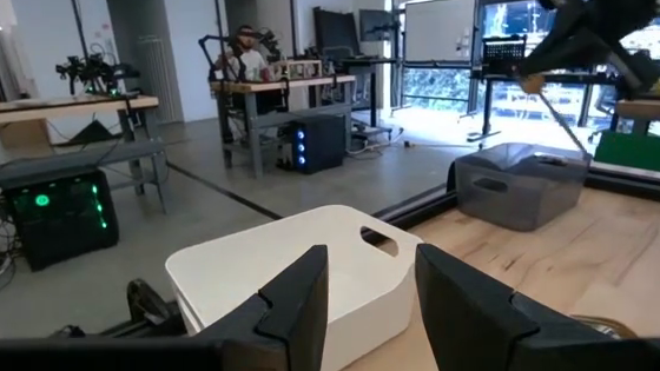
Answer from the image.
Query: distance from camera to the spot at <17, 271>, in millimeters? No need to be exact.
Result: 2111
Query: Depth of the spot at <606, 264> from the viewer, in millimeters? No need to be exact.
Result: 436
Query: Which is at a greater distance from the camera, the spot at <576, 357> or the spot at <589, 238>?
Result: spot at <589, 238>
Query: What's the 3D distance the spot at <96, 189> to the spot at <576, 357>, in millimeters? No need to be exact.
Result: 2691
Query: Looking at this photo, is the spot at <555, 227> or the spot at <96, 189> farther from where the picture was taken?
Result: spot at <96, 189>
Query: Tell me how far into the scene the spot at <647, 78> sits, measured from the camera. Answer in millimeters. No need to be exact.
Result: 377
Query: The spot at <555, 227> is how far from the spot at <17, 271>, in millimeters? No need to be exact.
Result: 2625
Query: Please compute the straight-line distance between the spot at <647, 78> and the spot at <606, 264>. Answer in millimeters. No need to be exact.
Result: 209
